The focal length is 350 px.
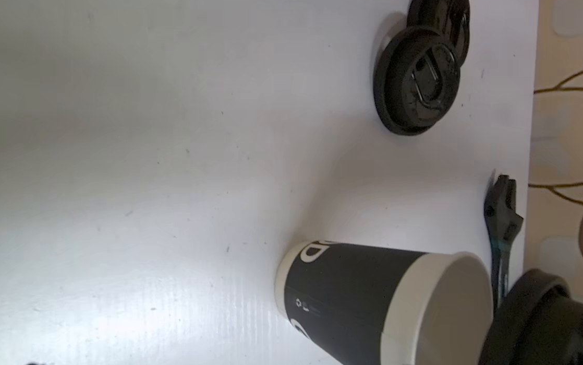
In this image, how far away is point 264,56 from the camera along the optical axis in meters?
0.243

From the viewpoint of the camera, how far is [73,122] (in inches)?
6.26

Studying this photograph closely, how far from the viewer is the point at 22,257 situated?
0.145 metres

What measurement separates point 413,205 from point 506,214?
0.187 meters

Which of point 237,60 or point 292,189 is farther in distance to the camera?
point 292,189

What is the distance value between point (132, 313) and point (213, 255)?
0.059 m

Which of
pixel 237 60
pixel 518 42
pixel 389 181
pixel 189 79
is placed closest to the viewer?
pixel 189 79

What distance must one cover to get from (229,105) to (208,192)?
0.055 meters

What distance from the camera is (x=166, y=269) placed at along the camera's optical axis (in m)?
0.198

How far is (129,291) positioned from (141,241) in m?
0.027

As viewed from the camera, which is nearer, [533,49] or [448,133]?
[448,133]

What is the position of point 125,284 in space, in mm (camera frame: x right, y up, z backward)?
(-94, -54, -181)

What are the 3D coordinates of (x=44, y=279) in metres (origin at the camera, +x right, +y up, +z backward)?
(-0.123, -0.045, -0.152)

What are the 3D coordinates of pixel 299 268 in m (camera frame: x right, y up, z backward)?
(0.003, -0.056, -0.247)

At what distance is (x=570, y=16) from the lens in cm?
62.5

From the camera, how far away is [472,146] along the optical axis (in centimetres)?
46.8

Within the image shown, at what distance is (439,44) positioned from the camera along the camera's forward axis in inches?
12.92

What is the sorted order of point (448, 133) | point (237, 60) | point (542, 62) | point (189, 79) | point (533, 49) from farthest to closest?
point (542, 62) → point (533, 49) → point (448, 133) → point (237, 60) → point (189, 79)

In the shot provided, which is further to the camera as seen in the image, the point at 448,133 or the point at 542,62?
the point at 542,62

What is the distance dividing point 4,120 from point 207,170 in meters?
0.111

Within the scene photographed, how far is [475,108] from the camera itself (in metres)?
0.468

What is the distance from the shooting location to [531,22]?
0.569m

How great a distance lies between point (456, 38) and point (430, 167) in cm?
11.9
